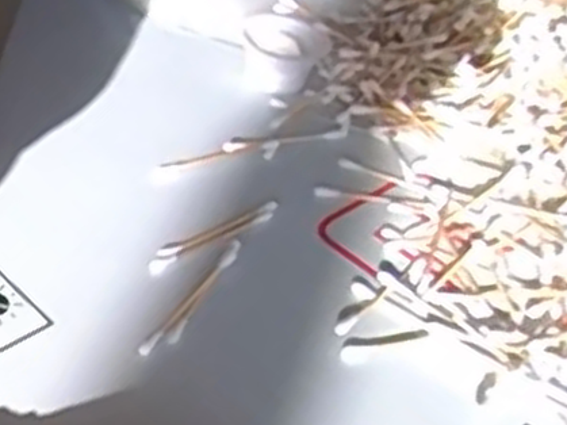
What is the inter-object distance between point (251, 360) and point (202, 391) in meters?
0.028

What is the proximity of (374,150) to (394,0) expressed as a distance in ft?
0.466

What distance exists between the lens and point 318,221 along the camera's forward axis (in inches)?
18.92

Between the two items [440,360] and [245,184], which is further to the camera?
[245,184]

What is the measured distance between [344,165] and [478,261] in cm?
8.6

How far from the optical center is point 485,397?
1.342 ft

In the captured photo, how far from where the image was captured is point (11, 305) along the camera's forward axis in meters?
0.399

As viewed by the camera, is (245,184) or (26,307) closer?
(26,307)

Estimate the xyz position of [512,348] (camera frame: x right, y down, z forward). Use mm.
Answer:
(91, 55, 428)

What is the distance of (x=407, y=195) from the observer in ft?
1.668

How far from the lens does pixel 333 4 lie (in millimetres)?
654

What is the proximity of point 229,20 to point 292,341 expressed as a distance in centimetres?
26.2

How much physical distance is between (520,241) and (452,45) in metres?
0.152

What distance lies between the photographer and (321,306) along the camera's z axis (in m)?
0.436

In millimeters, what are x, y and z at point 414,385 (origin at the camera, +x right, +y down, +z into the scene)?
(50, 68, 411)

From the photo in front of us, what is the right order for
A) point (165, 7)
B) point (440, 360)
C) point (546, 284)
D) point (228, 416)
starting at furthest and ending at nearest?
point (165, 7) > point (546, 284) > point (440, 360) > point (228, 416)

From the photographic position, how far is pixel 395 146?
543 mm

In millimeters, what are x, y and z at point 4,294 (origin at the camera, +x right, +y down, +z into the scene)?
(-116, 35, 403)

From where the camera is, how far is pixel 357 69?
1.885 feet

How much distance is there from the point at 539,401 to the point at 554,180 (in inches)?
5.55

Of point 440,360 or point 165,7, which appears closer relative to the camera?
point 440,360

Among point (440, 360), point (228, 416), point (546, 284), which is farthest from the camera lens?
point (546, 284)

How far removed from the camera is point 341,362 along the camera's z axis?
41.3 centimetres
